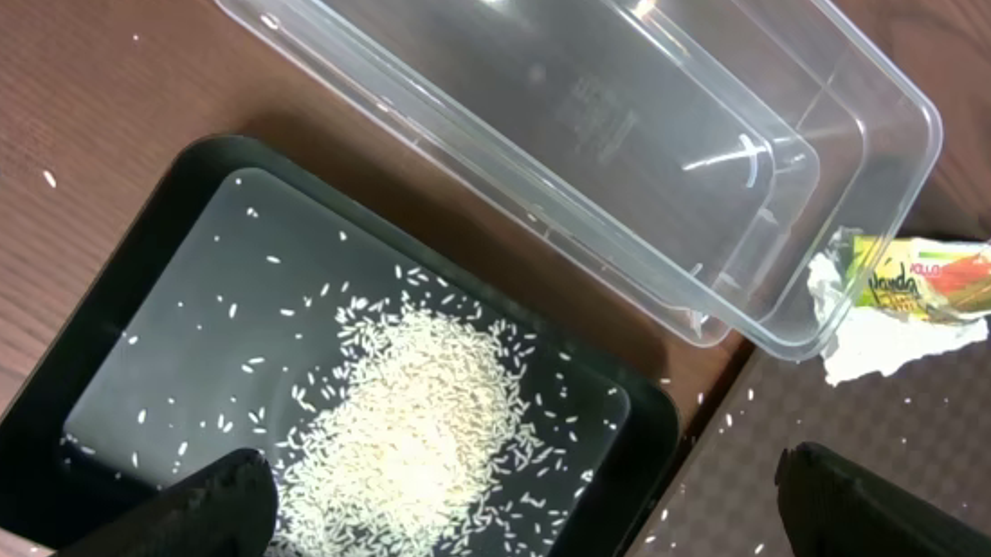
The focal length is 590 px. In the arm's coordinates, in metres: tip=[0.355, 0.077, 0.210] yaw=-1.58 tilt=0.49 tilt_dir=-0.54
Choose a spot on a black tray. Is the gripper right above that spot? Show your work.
Black tray: at (150, 350)
Spot straight below the gripper: (410, 321)
Offset right in the image ≈ -0.122 m
Offset up in the image ≈ -0.012 m
Image right, in the arm's axes = (cos(yaw), sin(yaw)) = (cos(-1.58), sin(-1.58)) = (-0.009, -1.000)
Image up, in the arm's axes = (-sin(yaw), cos(yaw)) = (1.000, -0.009)
Move = offset right × image right + offset up × image up = -0.122 × (-0.009, -1.000) + (-0.012) × (1.000, -0.009) = (-0.011, 0.122) m
Goal = tip + move = (0.355, 0.077) + (-0.011, 0.122) = (0.344, 0.199) m
Distance to move = √((-0.011)² + 0.122²) = 0.122 m
Lined up (within 0.02 m)? 0.122 ≥ 0.02, so no
